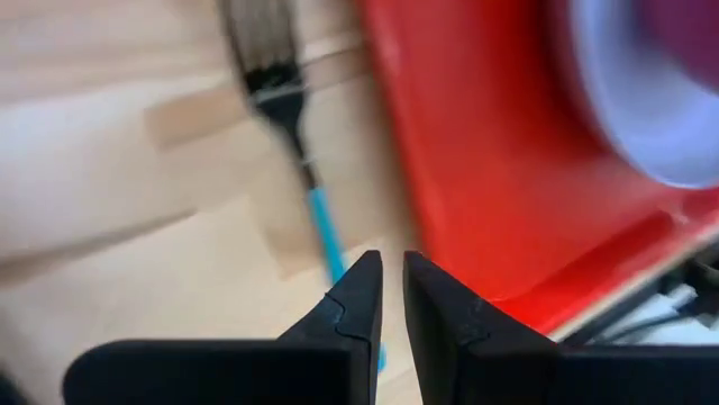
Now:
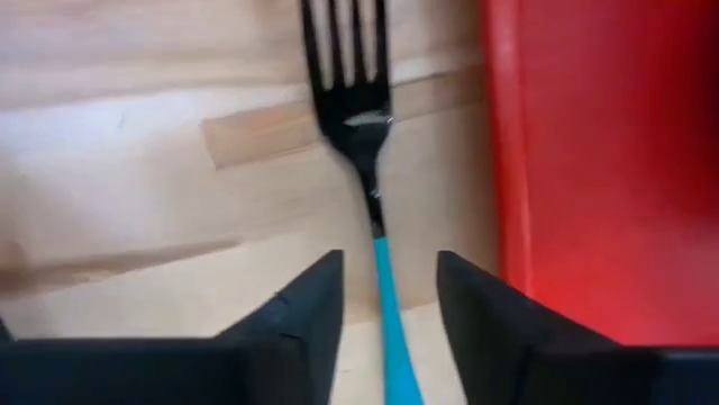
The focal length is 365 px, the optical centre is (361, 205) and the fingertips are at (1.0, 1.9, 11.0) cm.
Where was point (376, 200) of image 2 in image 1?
[304, 159]
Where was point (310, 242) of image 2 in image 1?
[254, 203]
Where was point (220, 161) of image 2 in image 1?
[162, 144]
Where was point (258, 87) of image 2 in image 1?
[190, 74]
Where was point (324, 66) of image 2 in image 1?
[245, 53]
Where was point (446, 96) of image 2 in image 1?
[348, 68]
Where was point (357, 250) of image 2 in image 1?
[295, 204]
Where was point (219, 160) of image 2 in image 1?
[161, 143]
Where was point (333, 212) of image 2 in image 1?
[270, 173]
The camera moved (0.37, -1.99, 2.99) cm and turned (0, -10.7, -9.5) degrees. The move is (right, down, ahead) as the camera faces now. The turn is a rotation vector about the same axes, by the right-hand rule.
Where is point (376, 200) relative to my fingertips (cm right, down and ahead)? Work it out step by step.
Match in image 1: (304, 159)
Lens distortion: small
With the camera's turn undone = (304, 159) rotated by (0, 10.7, 9.5) degrees = (381, 156)
Disparity in y = 156 - 200 = -44 px
Pixels from centre = 156 - 205 = -49 px
Depth = (focal length · move down - pixels from centre · move ahead) / disparity = (365 · (-1.99) - (-49) · 2.99) / (-44) = (-726.35 - (-146.51)) / (-44) = -579.84 / (-44) = 13.2 cm
Right of the camera = (x - centre x) · depth / focal length = (376 - 361) · 13.2 / 365 = 0.5 cm
Down from the camera = (y - centre y) · depth / focal length = (200 - 205) · 13.2 / 365 = -0.2 cm
Offset = (right, down, depth) - fingertips = (0.5, -0.2, 13.2) - (1.0, 1.9, 11.0) = (-0.5, -2.1, 2.2) cm
If I closed now, would that point be between the fingertips? no
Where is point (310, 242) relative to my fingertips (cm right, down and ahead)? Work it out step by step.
Match in image 1: (254, 203)
Lens distortion: small
With the camera's turn undone = (254, 203) rotated by (0, 10.7, 9.5) degrees = (326, 192)
Disparity in y = 192 - 242 = -50 px
Pixels from centre = 192 - 205 = -13 px
Depth = (focal length · move down - pixels from centre · move ahead) / disparity = (365 · (-1.99) - (-13) · 2.99) / (-50) = (-726.35 - (-38.87)) / (-50) = -687.48 / (-50) = 13.7 cm
Right of the camera = (x - centre x) · depth / focal length = (310 - 361) · 13.7 / 365 = -1.9 cm
Down from the camera = (y - centre y) · depth / focal length = (242 - 205) · 13.7 / 365 = 1.4 cm
Offset = (right, down, depth) - fingertips = (-1.9, 1.4, 13.7) - (1.0, 1.9, 11.0) = (-2.9, -0.5, 2.7) cm
If I closed now, would that point be between the fingertips? no
